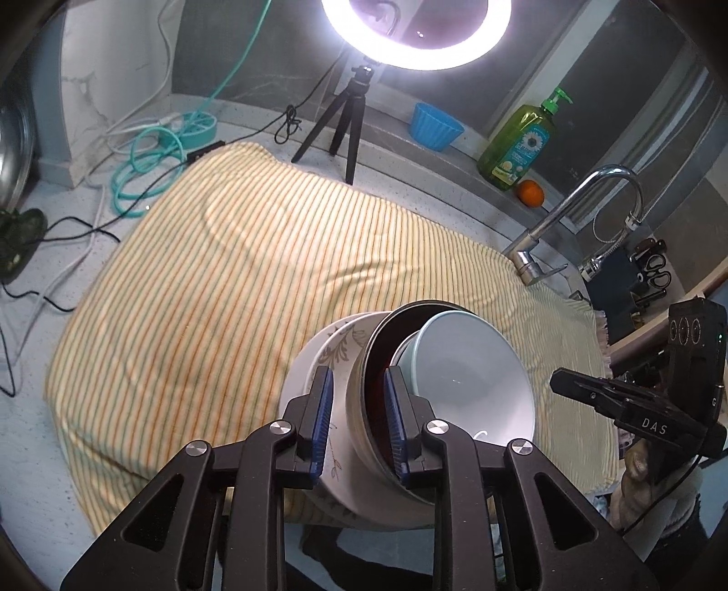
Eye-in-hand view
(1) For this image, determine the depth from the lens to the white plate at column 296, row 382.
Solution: The white plate at column 296, row 382 sits about 20.4 centimeters away.
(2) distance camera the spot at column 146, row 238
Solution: Roughly 23.7 centimeters from the viewpoint.
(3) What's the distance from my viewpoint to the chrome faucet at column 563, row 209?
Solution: It's 36.1 centimeters away.
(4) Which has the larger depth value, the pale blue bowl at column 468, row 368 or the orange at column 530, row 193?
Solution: The orange, I'd say.
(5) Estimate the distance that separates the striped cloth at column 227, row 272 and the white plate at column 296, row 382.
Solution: My estimate is 13.6 centimeters.
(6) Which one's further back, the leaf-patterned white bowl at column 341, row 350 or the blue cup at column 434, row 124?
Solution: The blue cup.
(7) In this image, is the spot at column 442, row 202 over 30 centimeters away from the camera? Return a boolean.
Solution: true
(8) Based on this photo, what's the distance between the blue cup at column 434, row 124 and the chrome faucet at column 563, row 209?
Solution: ~27.9 centimeters
